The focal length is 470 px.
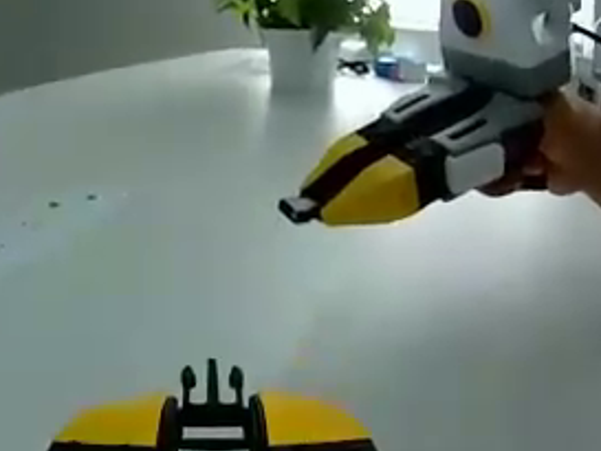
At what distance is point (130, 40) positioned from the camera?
2.294m

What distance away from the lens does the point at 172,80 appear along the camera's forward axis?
3.091 ft

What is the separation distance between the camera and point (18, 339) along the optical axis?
8.39 inches

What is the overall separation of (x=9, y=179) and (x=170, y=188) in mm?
172

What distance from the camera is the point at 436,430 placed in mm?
196

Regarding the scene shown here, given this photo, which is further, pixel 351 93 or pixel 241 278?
pixel 351 93

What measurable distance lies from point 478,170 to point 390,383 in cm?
11.3

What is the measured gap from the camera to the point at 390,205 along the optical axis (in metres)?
0.223

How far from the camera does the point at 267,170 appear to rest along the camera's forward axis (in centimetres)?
47.5

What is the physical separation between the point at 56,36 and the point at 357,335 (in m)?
2.836

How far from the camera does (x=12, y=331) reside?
0.218m

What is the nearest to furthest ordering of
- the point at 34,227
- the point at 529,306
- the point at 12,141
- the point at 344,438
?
1. the point at 344,438
2. the point at 529,306
3. the point at 34,227
4. the point at 12,141

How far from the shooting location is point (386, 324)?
266mm

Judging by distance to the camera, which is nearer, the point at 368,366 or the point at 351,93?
the point at 368,366

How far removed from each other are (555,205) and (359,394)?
0.356m

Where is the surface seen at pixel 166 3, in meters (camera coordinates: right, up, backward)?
(-0.669, 1.164, -2.171)

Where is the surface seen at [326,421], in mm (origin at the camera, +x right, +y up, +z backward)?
(7, -41, -93)

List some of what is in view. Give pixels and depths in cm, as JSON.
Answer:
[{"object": "white table", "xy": [531, 353], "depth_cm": 24.5}]
